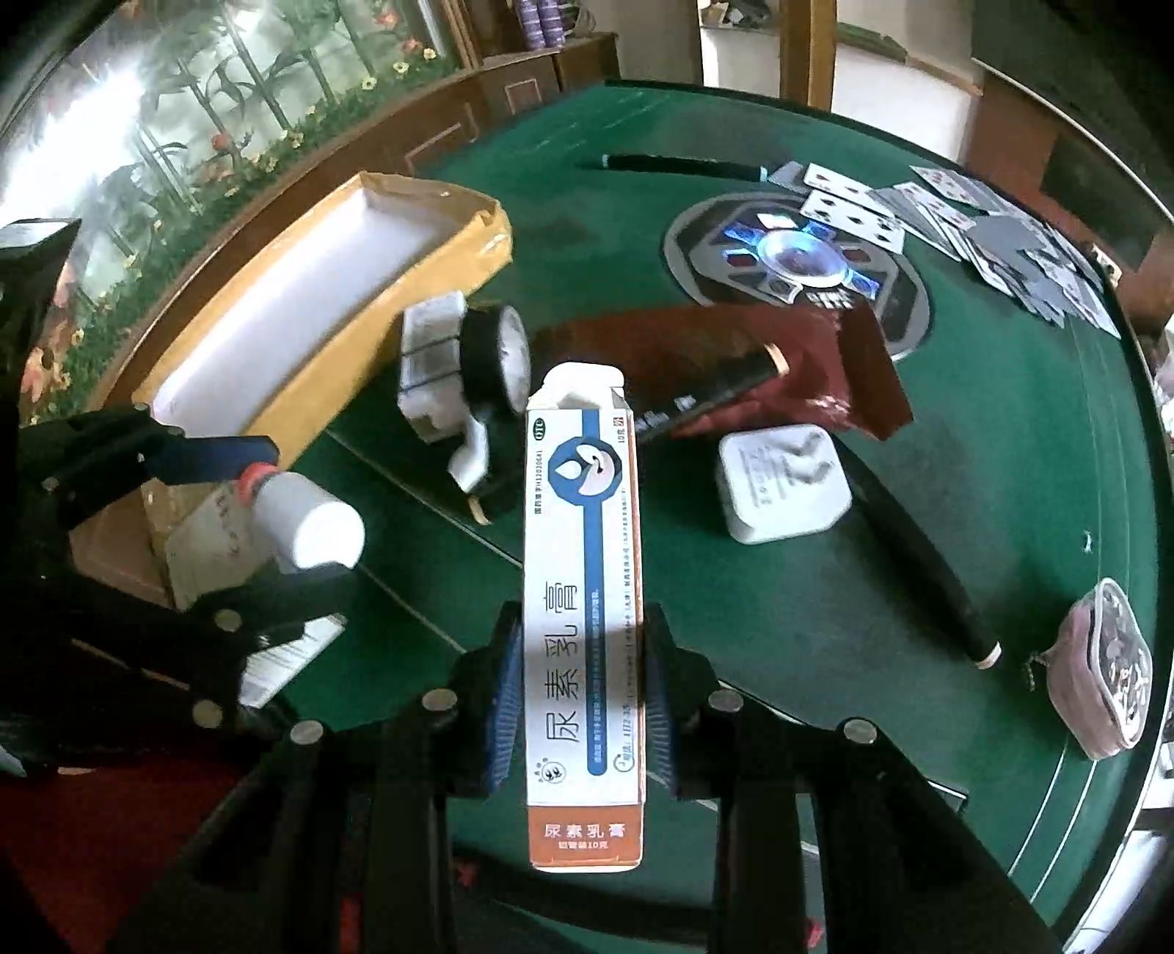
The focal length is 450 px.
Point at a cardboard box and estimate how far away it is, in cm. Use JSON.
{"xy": [580, 601], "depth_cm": 11.2}
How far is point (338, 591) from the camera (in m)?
0.121
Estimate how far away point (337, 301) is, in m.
0.298
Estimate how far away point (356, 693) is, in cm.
18.0
